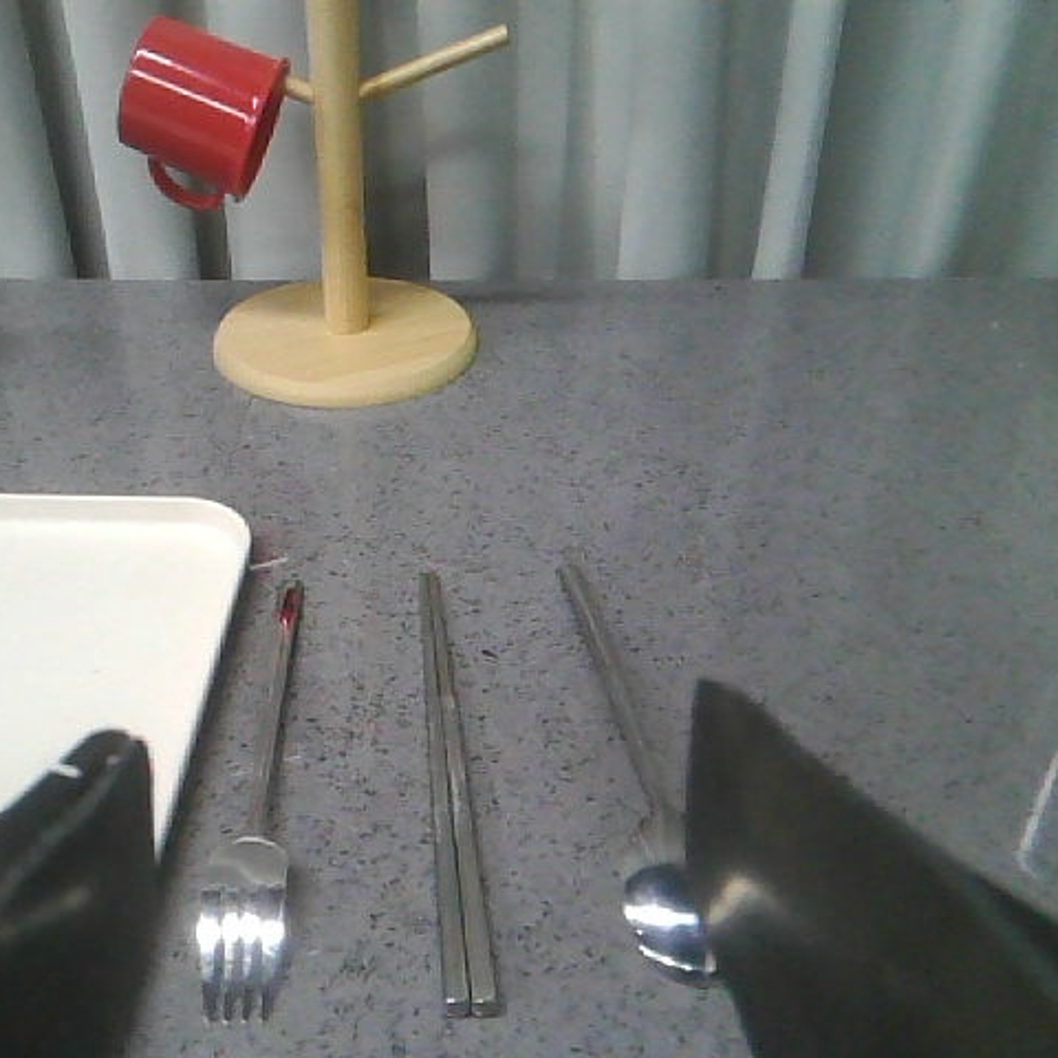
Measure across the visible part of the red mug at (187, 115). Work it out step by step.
True size: about 7.3 cm
Opposite edges: (121, 91), (268, 145)
Apparent size = sqrt((268 - 121)^2 + (145 - 91)^2) = 157 px
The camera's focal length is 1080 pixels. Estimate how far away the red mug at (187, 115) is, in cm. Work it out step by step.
Depth = focal length * true size / apparent size = 1080 * 7.3 / 157 = 50.2 cm
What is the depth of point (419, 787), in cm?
35.4
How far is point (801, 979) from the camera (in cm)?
9.0
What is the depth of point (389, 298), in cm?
64.5
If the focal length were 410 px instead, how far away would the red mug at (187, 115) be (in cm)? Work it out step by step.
Depth = focal length * true size / apparent size = 410 * 7.3 / 157 = 19.1 cm
